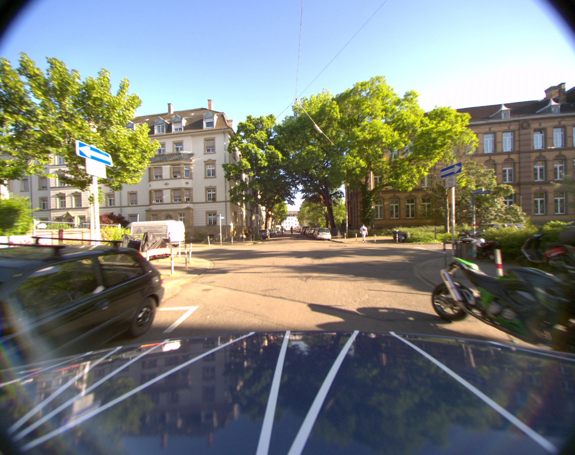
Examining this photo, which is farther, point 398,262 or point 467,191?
point 467,191

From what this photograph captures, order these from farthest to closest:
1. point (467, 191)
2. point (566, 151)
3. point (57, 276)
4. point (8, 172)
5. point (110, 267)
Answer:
point (566, 151)
point (467, 191)
point (8, 172)
point (110, 267)
point (57, 276)

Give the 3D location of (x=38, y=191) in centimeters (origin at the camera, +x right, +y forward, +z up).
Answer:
(-3816, 3077, 579)

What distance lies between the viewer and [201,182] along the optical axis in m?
26.2

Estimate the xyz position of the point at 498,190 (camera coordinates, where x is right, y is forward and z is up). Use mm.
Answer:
(23656, 22790, 4470)

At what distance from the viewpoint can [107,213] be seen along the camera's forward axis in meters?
26.5

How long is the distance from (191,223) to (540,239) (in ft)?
93.0

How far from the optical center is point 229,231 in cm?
2575

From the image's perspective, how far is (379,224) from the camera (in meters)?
30.4

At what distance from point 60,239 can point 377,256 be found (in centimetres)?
1658

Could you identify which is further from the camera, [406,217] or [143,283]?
[406,217]

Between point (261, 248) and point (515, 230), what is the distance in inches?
555

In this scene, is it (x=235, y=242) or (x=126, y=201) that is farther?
(x=126, y=201)

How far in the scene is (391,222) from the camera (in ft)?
98.8

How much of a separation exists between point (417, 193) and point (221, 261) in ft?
98.3

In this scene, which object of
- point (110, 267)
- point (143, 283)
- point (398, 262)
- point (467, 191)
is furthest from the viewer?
point (467, 191)

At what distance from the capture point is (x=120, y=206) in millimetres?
28362

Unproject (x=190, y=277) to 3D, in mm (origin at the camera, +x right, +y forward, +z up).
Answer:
(-3549, 7336, -1738)

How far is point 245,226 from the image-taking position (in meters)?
34.0

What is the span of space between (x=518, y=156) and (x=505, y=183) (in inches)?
359

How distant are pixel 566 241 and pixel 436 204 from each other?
2813cm

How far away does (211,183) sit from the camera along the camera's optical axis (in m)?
26.1

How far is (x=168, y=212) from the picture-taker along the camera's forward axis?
26428 millimetres
